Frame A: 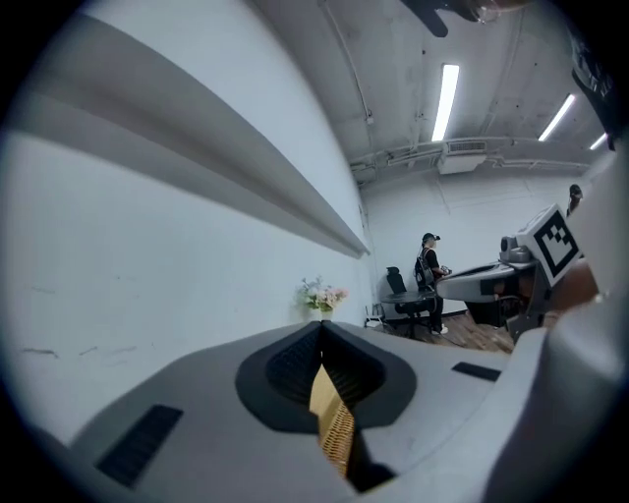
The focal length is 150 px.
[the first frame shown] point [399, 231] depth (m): 2.80
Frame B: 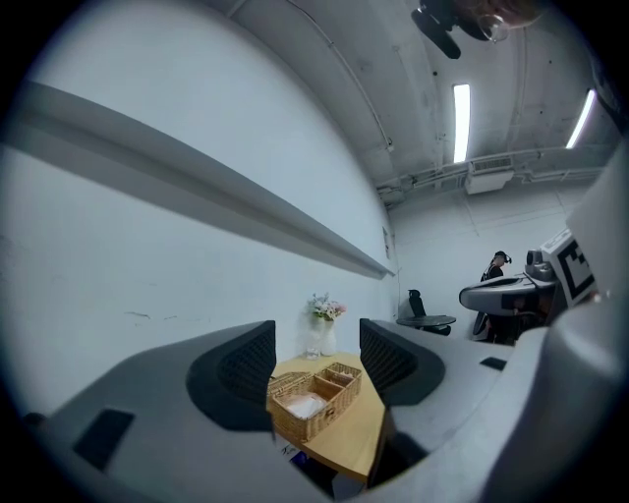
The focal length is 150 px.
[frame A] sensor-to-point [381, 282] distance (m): 2.76
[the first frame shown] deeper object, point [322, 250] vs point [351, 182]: point [351, 182]
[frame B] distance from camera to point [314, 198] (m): 0.80
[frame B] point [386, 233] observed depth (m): 2.61
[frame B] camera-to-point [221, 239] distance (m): 0.53
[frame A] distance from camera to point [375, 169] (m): 2.75
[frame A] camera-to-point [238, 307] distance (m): 0.38
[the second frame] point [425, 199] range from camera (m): 2.87
